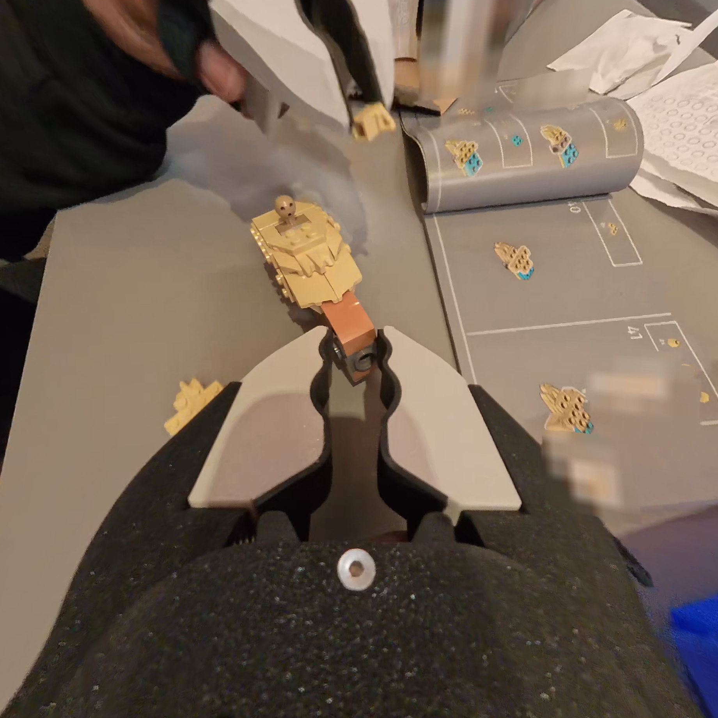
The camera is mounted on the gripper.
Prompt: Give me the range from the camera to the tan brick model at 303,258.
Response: About 5.5 inches.

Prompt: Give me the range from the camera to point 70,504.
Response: About 6.1 inches.

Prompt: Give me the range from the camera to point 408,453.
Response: About 2.9 inches.

